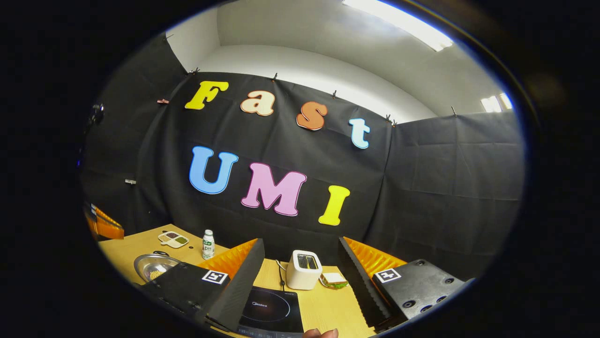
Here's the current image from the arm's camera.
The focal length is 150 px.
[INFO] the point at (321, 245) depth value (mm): 1026
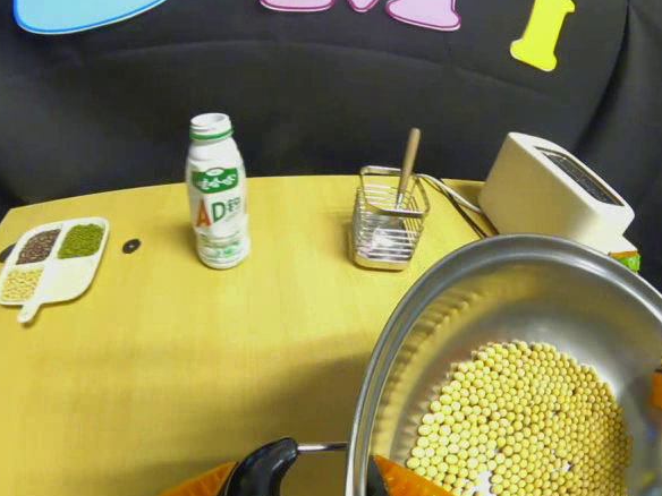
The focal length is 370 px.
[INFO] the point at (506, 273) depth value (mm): 198
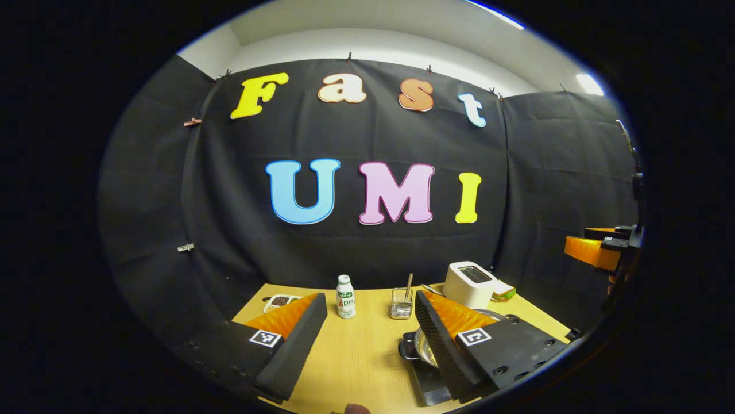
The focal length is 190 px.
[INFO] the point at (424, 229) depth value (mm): 863
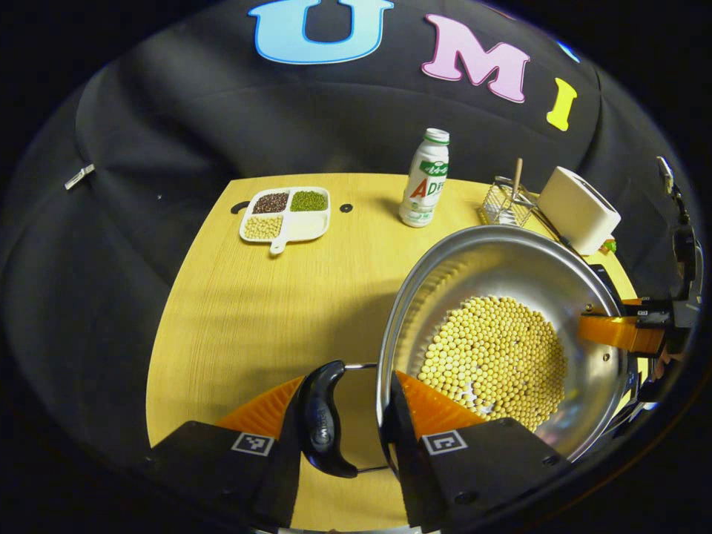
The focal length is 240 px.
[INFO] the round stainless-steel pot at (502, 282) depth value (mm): 222
